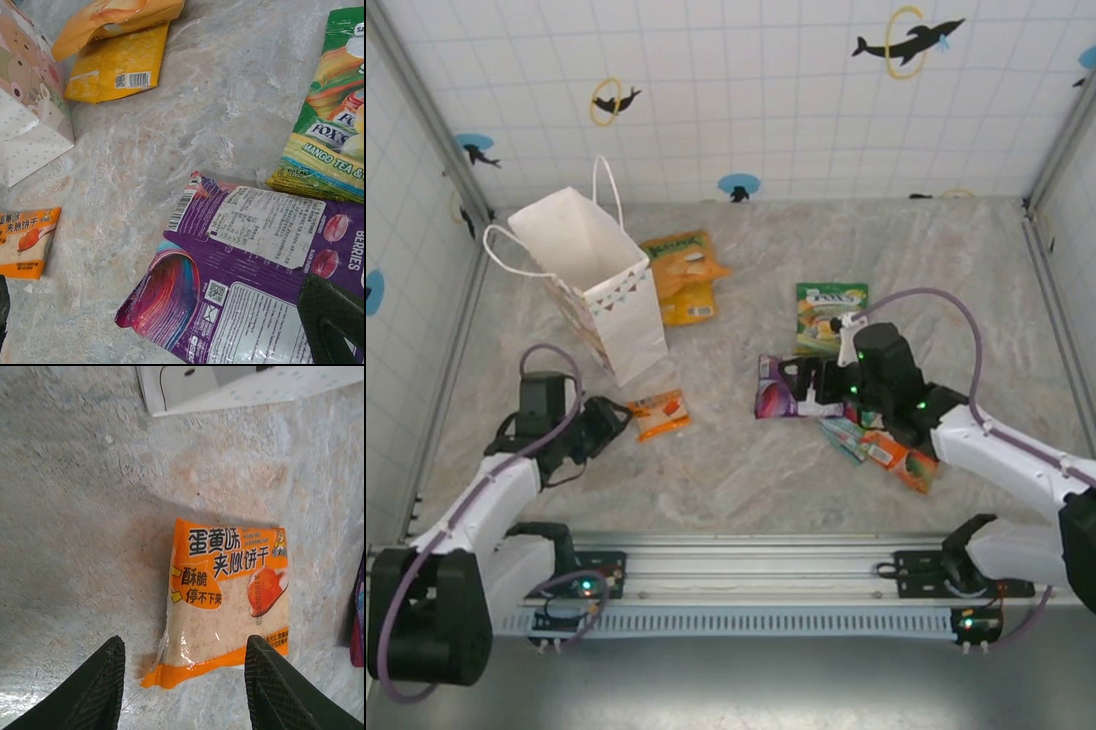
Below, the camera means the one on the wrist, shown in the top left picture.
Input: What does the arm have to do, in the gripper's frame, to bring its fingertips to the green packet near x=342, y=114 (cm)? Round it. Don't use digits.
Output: twelve centimetres right, three centimetres up, twelve centimetres forward
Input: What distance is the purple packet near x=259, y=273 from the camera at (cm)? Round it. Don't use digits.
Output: seventeen centimetres
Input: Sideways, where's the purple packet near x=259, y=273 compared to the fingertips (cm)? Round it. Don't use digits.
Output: six centimetres right
